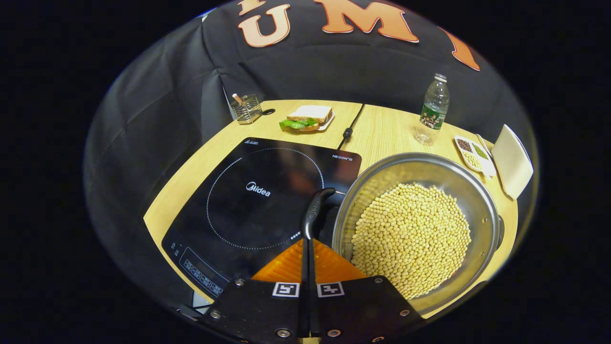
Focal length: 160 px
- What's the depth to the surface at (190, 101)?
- Measured from the camera, the surface at (190, 101) is 51.5 centimetres away.
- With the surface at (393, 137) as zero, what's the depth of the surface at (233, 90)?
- The surface at (233, 90) is farther from the camera than the surface at (393, 137) by 32.0 centimetres.
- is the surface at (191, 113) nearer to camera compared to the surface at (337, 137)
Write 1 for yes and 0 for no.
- 0
